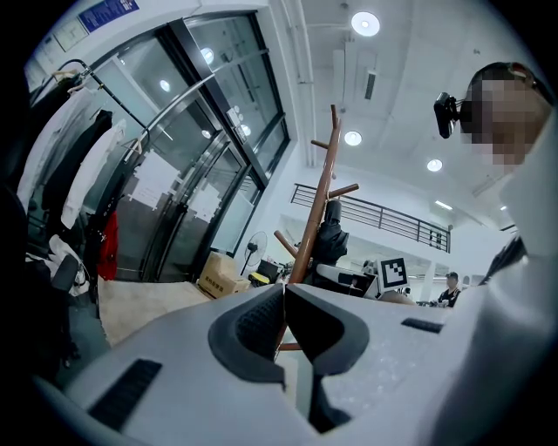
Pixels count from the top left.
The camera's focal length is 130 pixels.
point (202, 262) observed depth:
201 centimeters
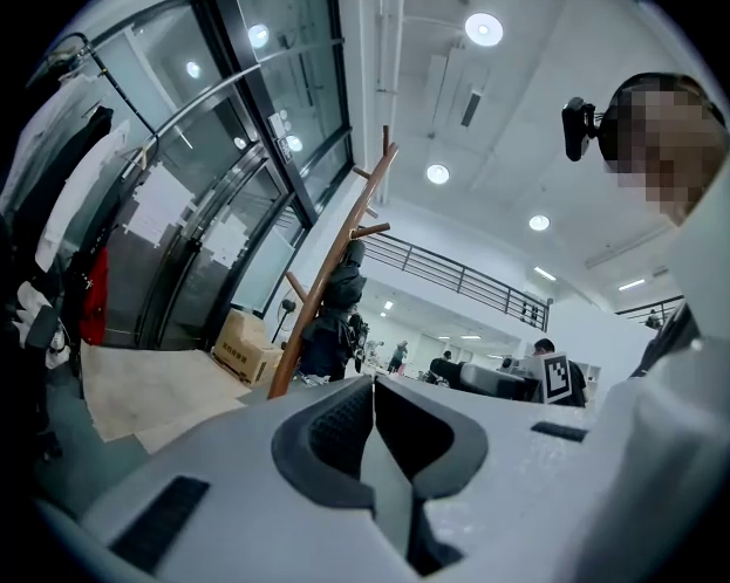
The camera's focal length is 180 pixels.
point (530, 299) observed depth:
387 centimeters
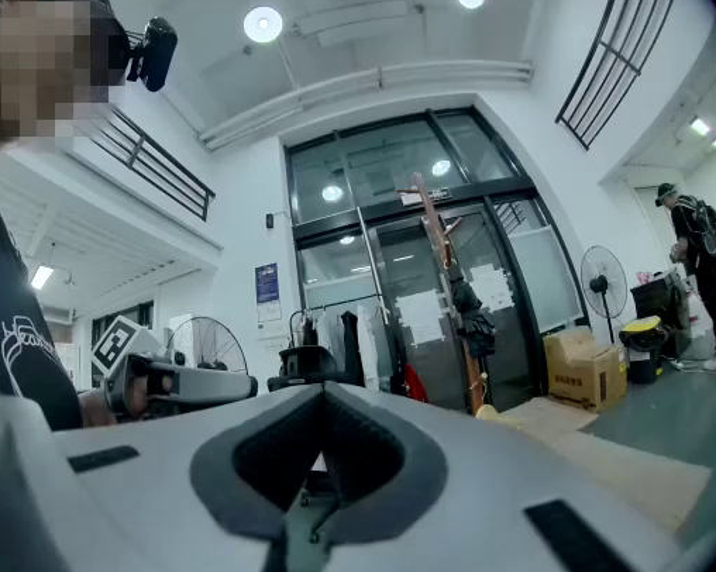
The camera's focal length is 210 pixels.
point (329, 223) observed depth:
257 centimeters
